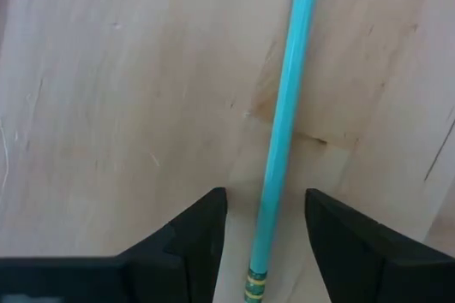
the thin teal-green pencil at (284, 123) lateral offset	Right: 0.5cm.
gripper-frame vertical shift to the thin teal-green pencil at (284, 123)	Up: 3.2cm.
